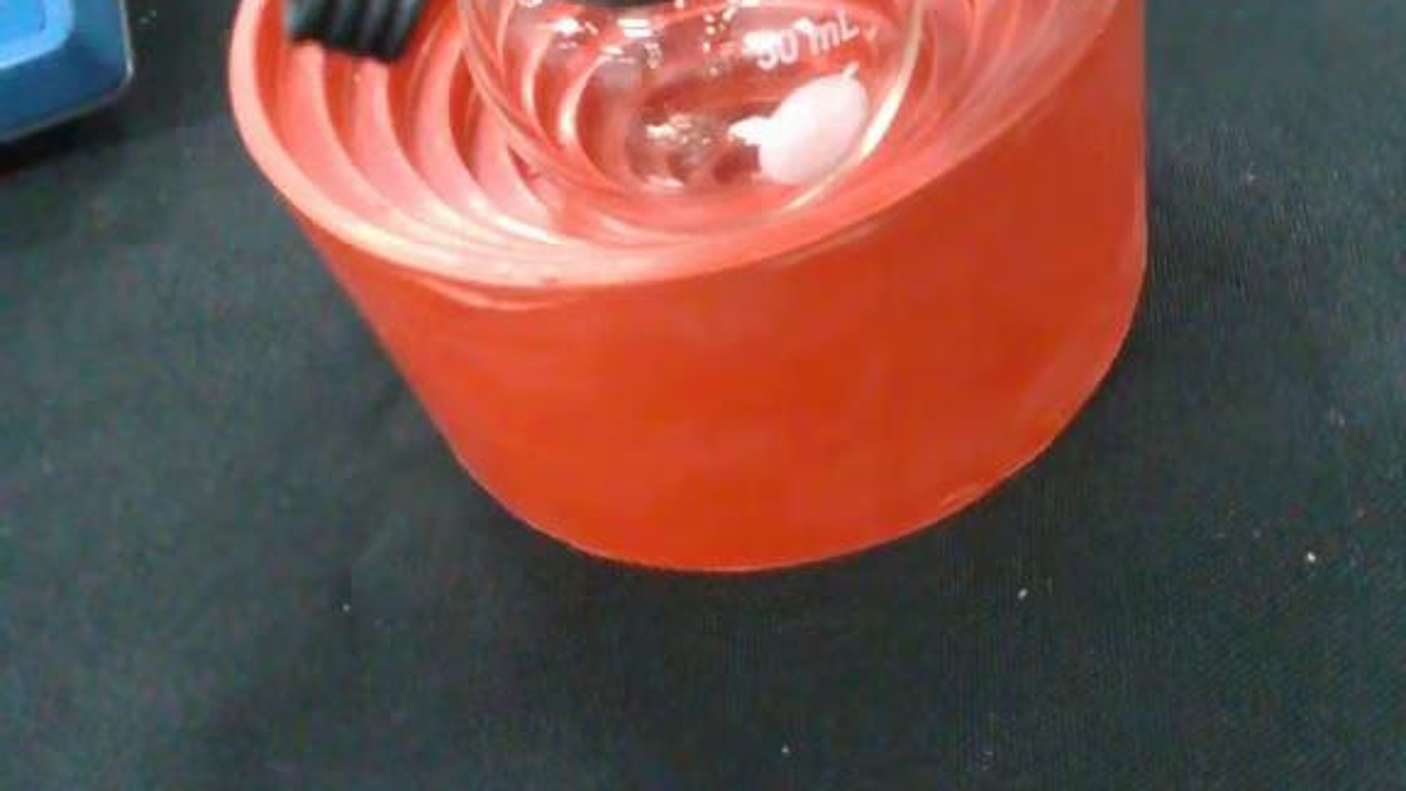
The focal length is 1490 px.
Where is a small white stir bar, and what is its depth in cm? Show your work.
Position in the image: (806, 140)
Opposite edges: (759, 164), (868, 98)
Size in pixels = √((868 - 759)² + (164 - 98)²) = 127 px
Actual size ≈ 1.3 cm
Distance = focal length · actual size / size in pixels = 1490 · 1.3 / 127 = 15.3 cm
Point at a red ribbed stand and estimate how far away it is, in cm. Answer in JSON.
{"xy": [782, 362], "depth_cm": 13.5}
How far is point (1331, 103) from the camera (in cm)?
18.8
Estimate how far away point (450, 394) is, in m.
0.153
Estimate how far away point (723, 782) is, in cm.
14.8
